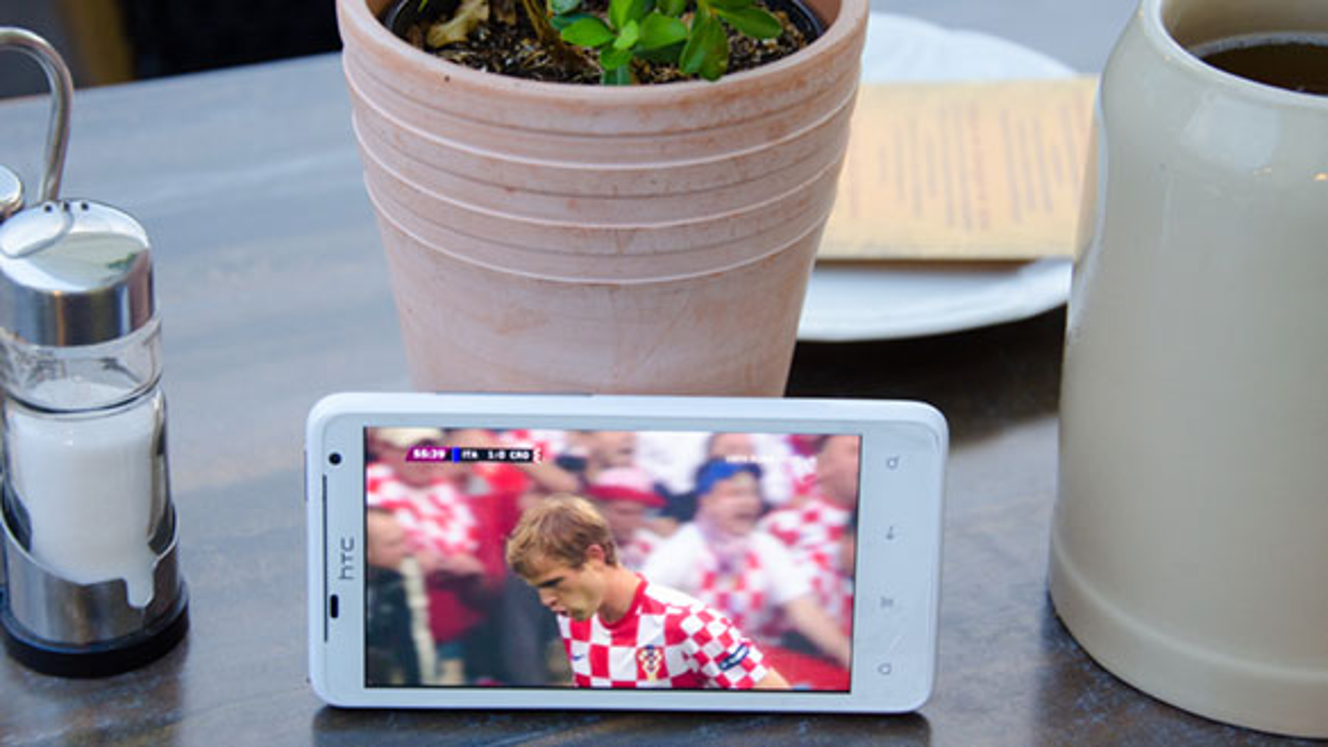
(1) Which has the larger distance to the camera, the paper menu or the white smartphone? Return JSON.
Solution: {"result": "paper menu"}
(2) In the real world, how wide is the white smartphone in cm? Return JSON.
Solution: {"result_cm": 6.9}
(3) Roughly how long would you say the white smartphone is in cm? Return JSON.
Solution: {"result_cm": 13.9}
